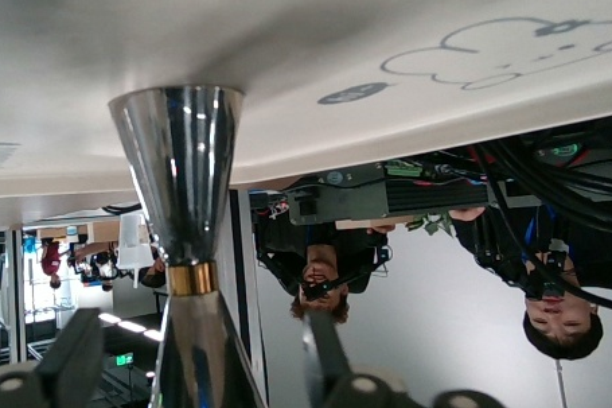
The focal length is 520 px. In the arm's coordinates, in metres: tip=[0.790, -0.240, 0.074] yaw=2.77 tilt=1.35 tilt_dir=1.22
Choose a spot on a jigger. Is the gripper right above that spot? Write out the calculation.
Jigger: at (180, 233)
Spot straight below the gripper: (179, 113)
Offset right in the image ~ 0.000 m
Offset up in the image ~ 0.020 m (measured parallel to the ground, though from here the point appears below the landing spot)
Image right, in the arm's axes = (cos(yaw), sin(yaw)) = (cos(2.77), sin(2.77)) = (-0.932, 0.363)
Image up, in the arm's axes = (-sin(yaw), cos(yaw)) = (-0.363, -0.932)
Move = offset right * image right + offset up * image up = 0.000 * (-0.932, 0.363) + 0.020 * (-0.363, -0.932) = (-0.007, -0.019) m
Target = tip + move = (0.790, -0.240) + (-0.007, -0.019) = (0.783, -0.259) m
Distance to move = sqrt((-0.007)**2 + (-0.019)**2) = 0.02025 m
Lined up (within 0.02 m)? 0.02025 >= 0.02, so no
